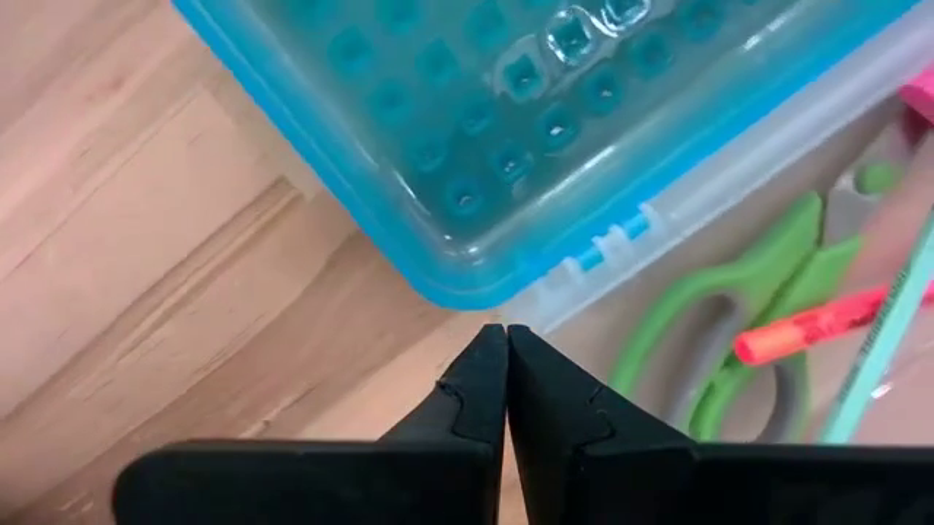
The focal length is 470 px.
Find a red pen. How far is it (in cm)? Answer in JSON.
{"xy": [766, 343], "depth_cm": 16.2}
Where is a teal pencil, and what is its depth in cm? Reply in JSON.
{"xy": [902, 301], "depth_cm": 16.5}
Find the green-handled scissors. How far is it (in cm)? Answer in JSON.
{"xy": [785, 274], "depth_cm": 16.3}
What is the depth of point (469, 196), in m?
0.146
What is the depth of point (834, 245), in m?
0.162
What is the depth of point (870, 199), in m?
0.158
